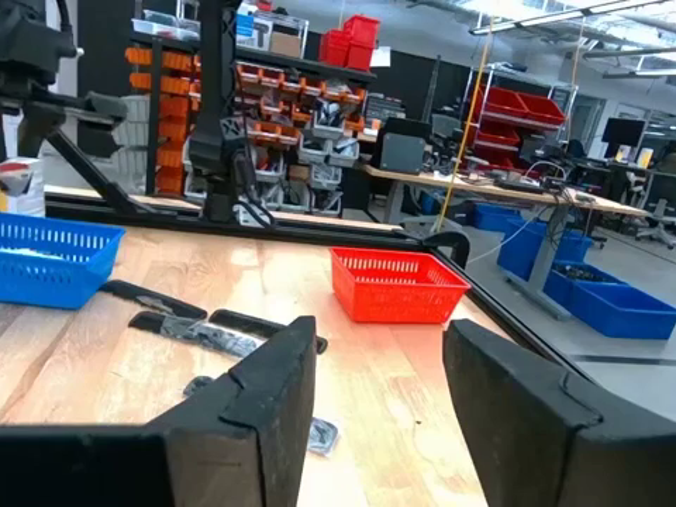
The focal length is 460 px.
Guess how far point (179, 102) is from the lens.
1. 2.46 m
2. 1.38 m
Answer:
1
Guess how far point (438, 73) is from the lens.
1. 6.68 m
2. 4.50 m
Answer:
2
Guess how far point (409, 258) is from the lens.
1. 0.91 m
2. 0.64 m
3. 0.46 m
4. 0.33 m
Answer:
2
Guess how far point (668, 242) is from the lens.
1. 3.08 m
2. 5.46 m
3. 9.67 m
4. 1.74 m
Answer:
2
Guess how far point (435, 254) is from the lens.
1. 0.53 m
2. 1.22 m
3. 1.84 m
4. 0.80 m
Answer:
4
